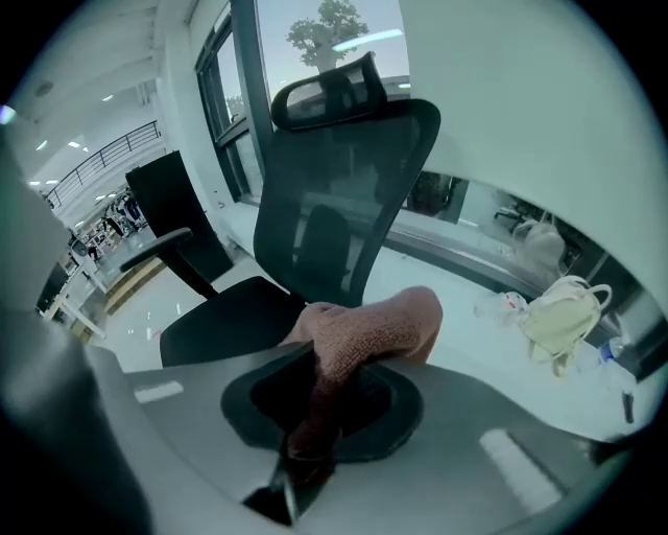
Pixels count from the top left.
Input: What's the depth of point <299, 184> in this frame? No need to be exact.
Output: Estimated at 16 in.
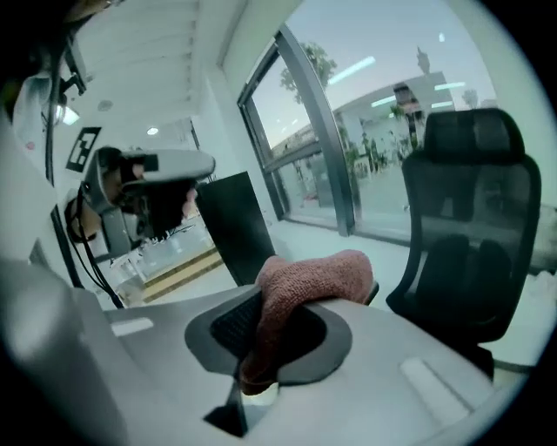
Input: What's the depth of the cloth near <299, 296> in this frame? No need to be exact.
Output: Estimated at 3 in.
